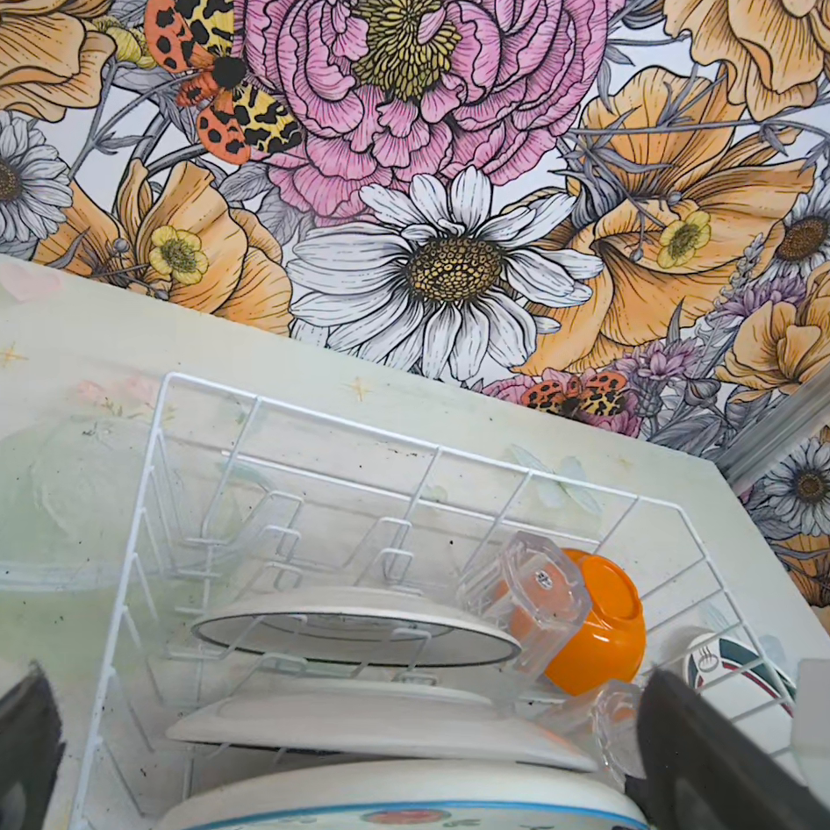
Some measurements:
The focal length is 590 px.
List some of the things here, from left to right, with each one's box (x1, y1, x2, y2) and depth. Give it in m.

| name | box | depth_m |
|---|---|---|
| clear drinking glass | [456, 532, 592, 688] | 0.377 |
| clear drinking glass | [536, 680, 645, 788] | 0.333 |
| orange cup | [546, 549, 646, 696] | 0.443 |

